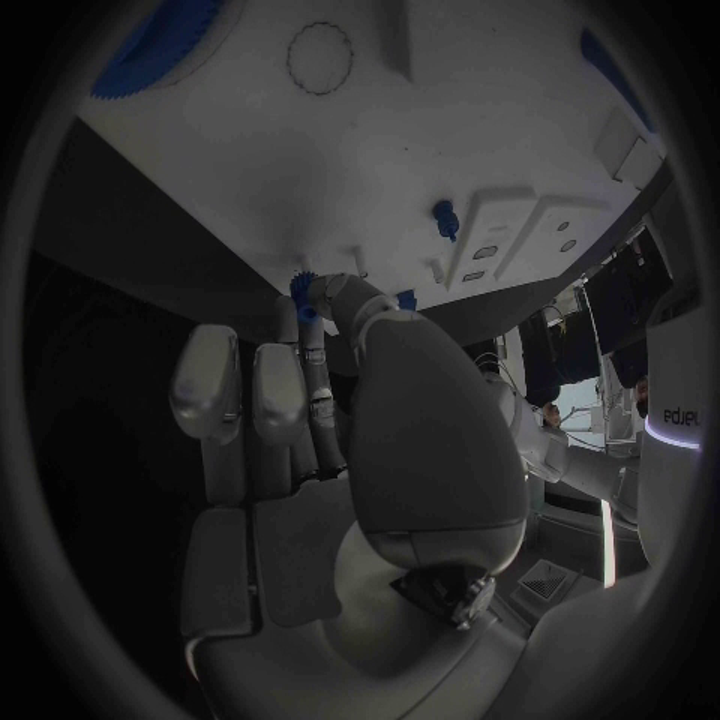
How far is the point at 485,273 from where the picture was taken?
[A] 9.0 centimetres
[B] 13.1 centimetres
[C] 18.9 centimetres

C

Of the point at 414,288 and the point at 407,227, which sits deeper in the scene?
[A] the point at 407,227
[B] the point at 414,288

B

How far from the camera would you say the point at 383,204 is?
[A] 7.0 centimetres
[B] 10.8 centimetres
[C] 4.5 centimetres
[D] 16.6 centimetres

B

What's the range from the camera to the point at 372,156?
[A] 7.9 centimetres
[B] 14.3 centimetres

A

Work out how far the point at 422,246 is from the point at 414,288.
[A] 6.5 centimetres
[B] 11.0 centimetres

A

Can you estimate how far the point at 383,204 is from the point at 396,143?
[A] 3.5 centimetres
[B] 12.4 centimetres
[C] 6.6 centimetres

A

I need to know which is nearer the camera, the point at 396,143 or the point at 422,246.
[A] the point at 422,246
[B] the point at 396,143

B

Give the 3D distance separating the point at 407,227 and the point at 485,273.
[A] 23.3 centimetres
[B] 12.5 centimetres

B

